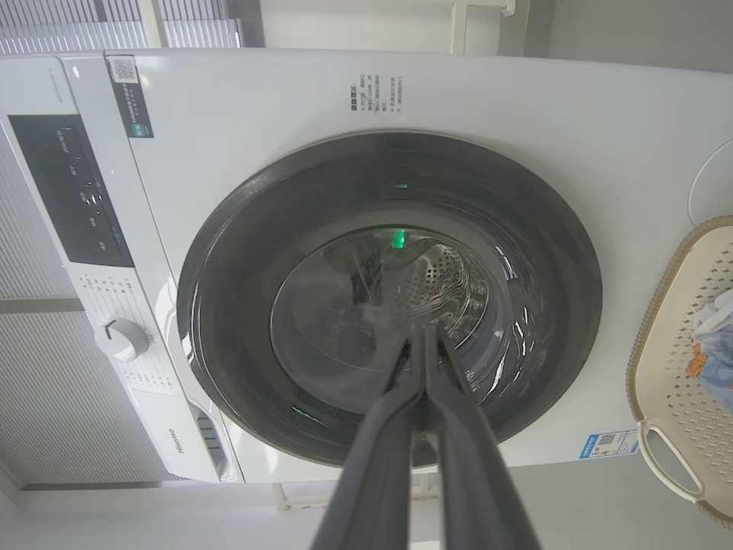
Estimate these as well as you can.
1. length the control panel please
14.9 centimetres
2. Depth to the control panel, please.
36.0 centimetres
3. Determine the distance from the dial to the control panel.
16.9 centimetres
